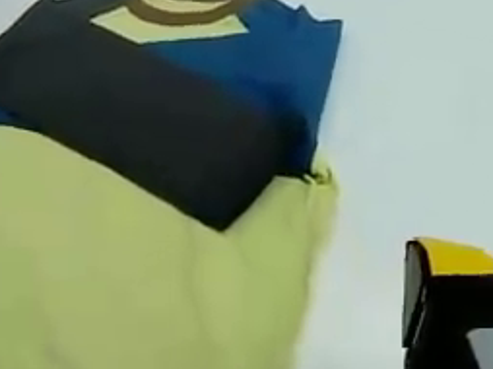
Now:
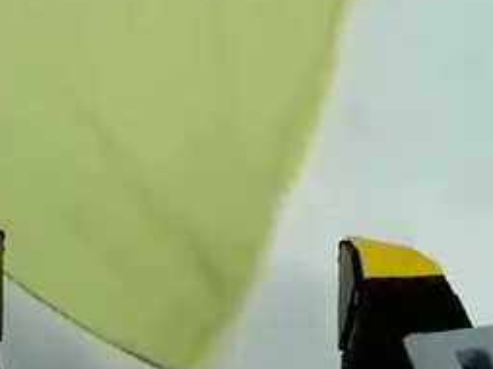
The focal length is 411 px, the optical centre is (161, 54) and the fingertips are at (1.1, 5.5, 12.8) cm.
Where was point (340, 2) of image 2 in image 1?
[315, 249]
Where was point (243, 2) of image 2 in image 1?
[215, 255]
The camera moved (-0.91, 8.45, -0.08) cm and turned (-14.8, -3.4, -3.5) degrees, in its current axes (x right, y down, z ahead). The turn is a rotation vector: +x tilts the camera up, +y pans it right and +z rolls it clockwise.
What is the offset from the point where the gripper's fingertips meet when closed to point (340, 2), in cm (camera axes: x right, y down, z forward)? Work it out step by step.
Same point in image 1: (315, 249)
Lens distortion: too large to triangulate
Depth by eye ≈ 20.9 cm
Right of the camera ≈ 9.8 cm
Down from the camera ≈ -2.8 cm
Offset = (right, down, depth) - fingertips = (9.8, -2.8, 20.9) - (1.1, 5.5, 12.8) = (8.7, -8.3, 8.1) cm
Between the fingers? no
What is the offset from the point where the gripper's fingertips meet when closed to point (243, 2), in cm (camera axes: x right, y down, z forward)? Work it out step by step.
Same point in image 1: (215, 255)
Lens distortion: too large to triangulate
Depth by eye ≈ 22.1 cm
Right of the camera = (x - centre x) × depth / focal length = (243 - 161) × 22.1 / 411 = 4.4 cm
Down from the camera = (y - centre y) × depth / focal length = (2 - 54) × 22.1 / 411 = -2.8 cm
Offset = (right, down, depth) - fingertips = (4.4, -2.8, 22.1) - (1.1, 5.5, 12.8) = (3.3, -8.3, 9.3) cm
Between the fingers? no
